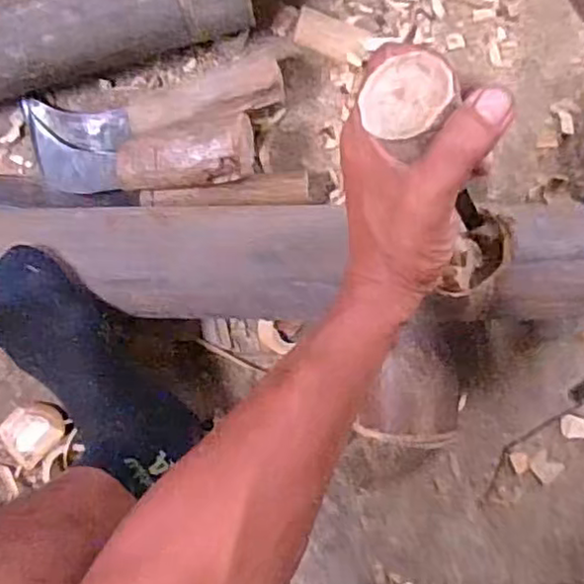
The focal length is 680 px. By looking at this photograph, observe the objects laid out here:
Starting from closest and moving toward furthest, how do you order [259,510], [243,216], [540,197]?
[259,510], [243,216], [540,197]

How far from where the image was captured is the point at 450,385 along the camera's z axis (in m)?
0.542

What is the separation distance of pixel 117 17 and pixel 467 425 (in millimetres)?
430

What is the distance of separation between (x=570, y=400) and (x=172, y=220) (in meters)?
0.355

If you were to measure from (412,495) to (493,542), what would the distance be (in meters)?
0.077

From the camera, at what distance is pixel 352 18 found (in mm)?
560

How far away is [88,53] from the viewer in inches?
20.39

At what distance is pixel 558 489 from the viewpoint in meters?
0.581

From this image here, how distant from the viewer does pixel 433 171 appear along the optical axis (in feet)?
1.051

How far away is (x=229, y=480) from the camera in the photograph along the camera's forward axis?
1.057 ft

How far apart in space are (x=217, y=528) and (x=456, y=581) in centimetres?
35.5

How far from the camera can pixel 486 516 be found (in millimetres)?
584

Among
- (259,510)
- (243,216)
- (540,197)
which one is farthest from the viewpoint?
(540,197)

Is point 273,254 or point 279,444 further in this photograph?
point 273,254

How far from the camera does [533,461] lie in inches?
22.79

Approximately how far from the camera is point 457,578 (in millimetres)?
587

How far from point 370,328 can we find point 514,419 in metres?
0.273

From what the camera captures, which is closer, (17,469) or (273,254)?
(273,254)

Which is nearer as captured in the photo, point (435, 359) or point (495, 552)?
point (435, 359)

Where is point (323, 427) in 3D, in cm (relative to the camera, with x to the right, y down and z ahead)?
(1.6, 6.9, 34.6)

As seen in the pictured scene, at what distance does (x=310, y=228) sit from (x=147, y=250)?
0.121 metres

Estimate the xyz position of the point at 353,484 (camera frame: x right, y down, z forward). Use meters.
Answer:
(0.053, 0.169, 0.593)

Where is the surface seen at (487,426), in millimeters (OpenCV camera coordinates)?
(163, 113, 580)
